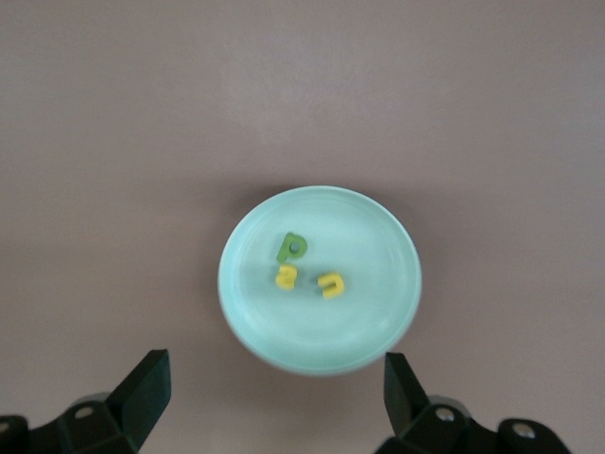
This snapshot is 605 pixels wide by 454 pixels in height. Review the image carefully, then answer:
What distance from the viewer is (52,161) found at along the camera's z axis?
1.164 ft

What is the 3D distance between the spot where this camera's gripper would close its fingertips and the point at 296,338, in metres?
0.231

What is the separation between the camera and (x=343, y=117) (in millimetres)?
341

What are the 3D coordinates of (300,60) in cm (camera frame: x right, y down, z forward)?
(-0.4, -15.2, 32.9)

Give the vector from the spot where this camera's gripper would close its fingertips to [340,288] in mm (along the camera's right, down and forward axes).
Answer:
(47, 1, 203)

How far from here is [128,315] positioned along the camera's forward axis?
15.52 inches

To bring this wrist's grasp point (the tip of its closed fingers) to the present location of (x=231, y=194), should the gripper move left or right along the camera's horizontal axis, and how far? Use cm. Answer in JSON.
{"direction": "left", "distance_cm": 6.2}

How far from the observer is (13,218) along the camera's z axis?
37.0 cm

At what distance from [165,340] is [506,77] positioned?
431 mm

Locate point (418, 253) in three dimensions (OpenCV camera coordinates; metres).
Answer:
(0.115, 0.026, 0.372)

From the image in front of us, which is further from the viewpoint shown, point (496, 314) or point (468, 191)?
point (496, 314)

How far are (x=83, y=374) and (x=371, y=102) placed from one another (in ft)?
1.406

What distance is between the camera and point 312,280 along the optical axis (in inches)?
14.74

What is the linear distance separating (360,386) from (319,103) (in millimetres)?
307

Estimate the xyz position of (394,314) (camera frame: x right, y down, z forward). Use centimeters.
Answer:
(9.2, 8.8, 37.3)

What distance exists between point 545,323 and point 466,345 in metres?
0.087

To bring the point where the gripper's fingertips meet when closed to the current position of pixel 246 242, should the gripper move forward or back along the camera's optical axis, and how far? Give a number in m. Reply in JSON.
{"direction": "forward", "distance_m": 0.193}

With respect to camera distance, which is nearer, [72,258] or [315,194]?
[315,194]

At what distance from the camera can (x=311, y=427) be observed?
0.425m

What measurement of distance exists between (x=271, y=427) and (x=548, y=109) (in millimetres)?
443

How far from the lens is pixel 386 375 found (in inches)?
5.63

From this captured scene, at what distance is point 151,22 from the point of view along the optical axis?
32.3 cm

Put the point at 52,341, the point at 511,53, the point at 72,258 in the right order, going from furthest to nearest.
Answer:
the point at 52,341
the point at 72,258
the point at 511,53

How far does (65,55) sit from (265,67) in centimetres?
18.3

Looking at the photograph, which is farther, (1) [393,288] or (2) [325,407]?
(2) [325,407]

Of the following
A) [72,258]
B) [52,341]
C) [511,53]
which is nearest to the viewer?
[511,53]

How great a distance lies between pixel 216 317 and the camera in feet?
1.290
